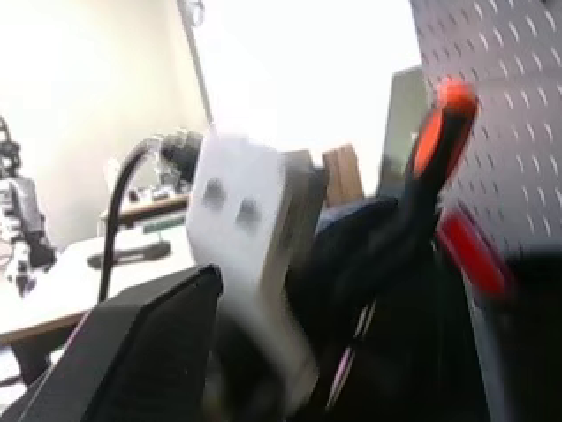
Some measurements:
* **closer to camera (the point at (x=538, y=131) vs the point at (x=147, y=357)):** The point at (x=147, y=357)
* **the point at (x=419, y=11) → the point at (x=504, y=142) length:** 16.3 cm
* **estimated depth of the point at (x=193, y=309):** 9.7 cm
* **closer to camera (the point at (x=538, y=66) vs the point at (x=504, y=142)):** The point at (x=538, y=66)
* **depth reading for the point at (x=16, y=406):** 7.4 cm
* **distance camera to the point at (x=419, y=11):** 63.5 cm
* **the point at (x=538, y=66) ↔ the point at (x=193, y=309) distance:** 43.1 cm
